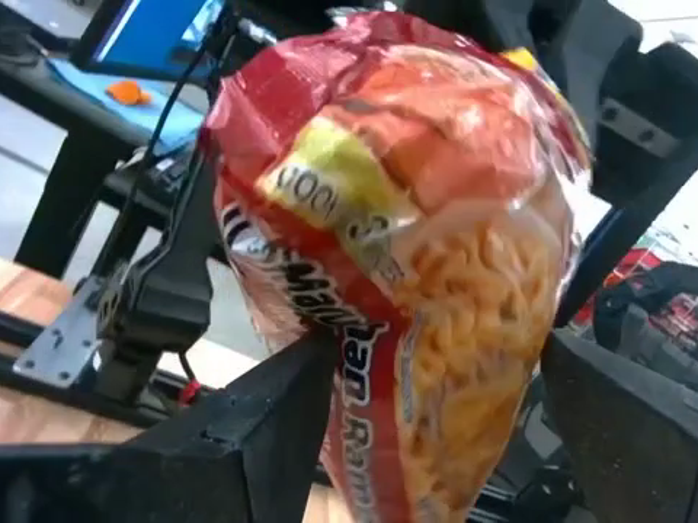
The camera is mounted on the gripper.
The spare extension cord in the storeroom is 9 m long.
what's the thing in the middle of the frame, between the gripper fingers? It's a packet of ramen noodles.
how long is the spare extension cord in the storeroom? 9 m
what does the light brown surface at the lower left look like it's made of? It looks like it's made of wood.
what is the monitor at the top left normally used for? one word Viewing
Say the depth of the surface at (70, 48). approx. 88.8 cm
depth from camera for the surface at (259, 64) approx. 9.5 cm
